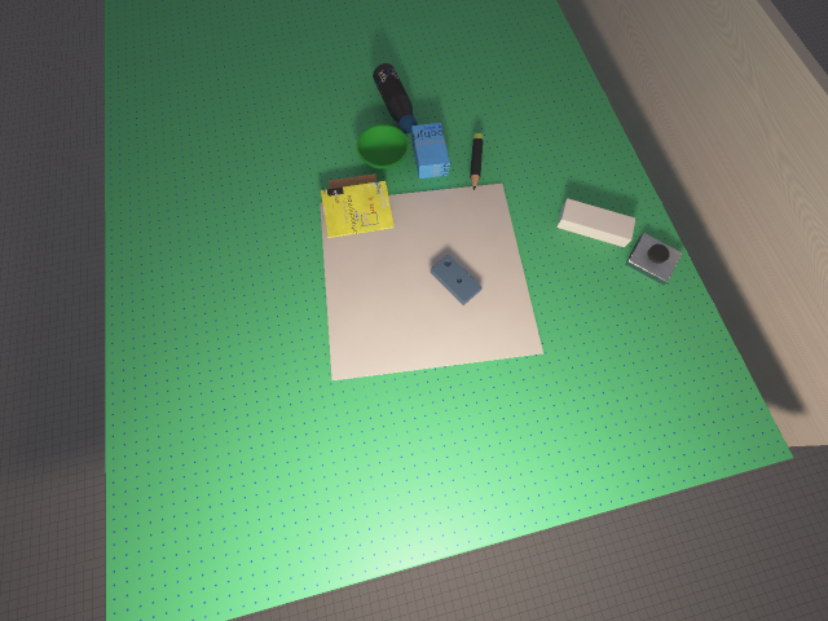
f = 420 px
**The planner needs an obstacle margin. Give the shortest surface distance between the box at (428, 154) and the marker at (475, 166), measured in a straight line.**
0.037 m.

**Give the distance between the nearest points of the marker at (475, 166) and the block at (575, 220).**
0.147 m.

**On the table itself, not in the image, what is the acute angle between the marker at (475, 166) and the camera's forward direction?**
5 degrees.

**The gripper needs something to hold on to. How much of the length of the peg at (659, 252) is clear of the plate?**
0.007 m.

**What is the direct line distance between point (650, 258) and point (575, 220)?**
0.132 m.

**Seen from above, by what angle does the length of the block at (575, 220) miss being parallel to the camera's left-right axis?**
19 degrees.

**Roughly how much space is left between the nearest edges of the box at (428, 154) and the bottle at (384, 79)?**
0.008 m.

